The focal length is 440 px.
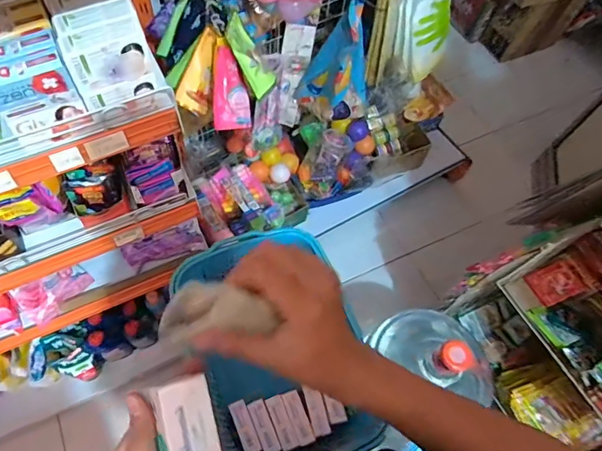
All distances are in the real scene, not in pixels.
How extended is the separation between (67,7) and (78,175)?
280 millimetres

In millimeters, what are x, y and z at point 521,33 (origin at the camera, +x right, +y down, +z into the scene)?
(936, -840, 2042)

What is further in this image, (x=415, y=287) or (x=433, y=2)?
(x=415, y=287)

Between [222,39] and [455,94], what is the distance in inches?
83.46

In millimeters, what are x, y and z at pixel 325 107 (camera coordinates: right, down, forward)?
(60, -326, 1219)

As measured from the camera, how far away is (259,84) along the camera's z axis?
77.0cm

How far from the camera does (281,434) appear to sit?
802mm

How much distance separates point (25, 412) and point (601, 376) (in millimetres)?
1350

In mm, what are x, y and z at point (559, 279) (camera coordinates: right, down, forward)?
(518, 107, 991)

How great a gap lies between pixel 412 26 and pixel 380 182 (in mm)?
439

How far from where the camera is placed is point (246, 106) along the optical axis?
0.76m

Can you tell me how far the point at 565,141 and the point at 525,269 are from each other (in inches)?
47.26

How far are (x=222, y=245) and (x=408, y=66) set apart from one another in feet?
2.79

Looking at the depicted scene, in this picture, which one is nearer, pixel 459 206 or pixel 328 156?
pixel 328 156

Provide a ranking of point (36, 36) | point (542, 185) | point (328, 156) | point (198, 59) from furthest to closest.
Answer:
point (542, 185), point (328, 156), point (198, 59), point (36, 36)

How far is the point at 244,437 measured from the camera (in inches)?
31.12

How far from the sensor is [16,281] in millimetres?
879

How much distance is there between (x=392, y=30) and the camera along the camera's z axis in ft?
4.13

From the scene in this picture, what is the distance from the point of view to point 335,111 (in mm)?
1212

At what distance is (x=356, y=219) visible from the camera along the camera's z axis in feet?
4.80

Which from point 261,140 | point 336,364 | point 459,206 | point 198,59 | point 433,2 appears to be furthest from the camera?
point 459,206

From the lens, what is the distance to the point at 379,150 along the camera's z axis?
1.43 metres

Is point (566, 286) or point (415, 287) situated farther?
point (415, 287)
